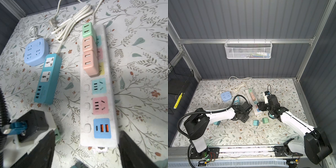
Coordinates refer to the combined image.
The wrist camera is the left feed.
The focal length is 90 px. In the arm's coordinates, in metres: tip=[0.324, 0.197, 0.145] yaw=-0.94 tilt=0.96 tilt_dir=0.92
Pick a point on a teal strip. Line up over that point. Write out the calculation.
Teal strip: at (49, 78)
Where the gripper would land: (106, 132)
Offset right in the picture ≈ -0.162 m
Offset up in the picture ≈ 0.137 m
Picture right, in the arm's axes = (cos(yaw), sin(yaw)) = (cos(-0.94), sin(-0.94)) = (0.590, -0.808)
Picture up, in the arm's axes = (-sin(yaw), cos(yaw)) = (0.808, 0.590)
Move = offset right * picture right + offset up * picture up = -0.162 * (0.590, -0.808) + 0.137 * (0.808, 0.590) = (0.015, 0.212) m
Target = tip + move = (0.324, 0.197) + (0.015, 0.212) = (0.339, 0.409) m
Length of the move = sqrt(0.015^2 + 0.212^2) = 0.213 m
Lined up to begin with (within 0.02 m)? 0.213 >= 0.02, so no
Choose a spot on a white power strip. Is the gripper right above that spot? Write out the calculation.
White power strip: at (97, 89)
Where the gripper would land: (106, 132)
Offset right in the picture ≈ -0.013 m
Offset up in the picture ≈ 0.081 m
Picture right, in the arm's axes = (cos(yaw), sin(yaw)) = (cos(-0.94), sin(-0.94)) = (0.590, -0.808)
Picture up, in the arm's axes = (-sin(yaw), cos(yaw)) = (0.808, 0.590)
Move = offset right * picture right + offset up * picture up = -0.013 * (0.590, -0.808) + 0.081 * (0.808, 0.590) = (0.058, 0.058) m
Target = tip + move = (0.324, 0.197) + (0.058, 0.058) = (0.382, 0.255) m
Length of the move = sqrt(0.058^2 + 0.058^2) = 0.082 m
Lined up (within 0.02 m)? 0.082 >= 0.02, so no
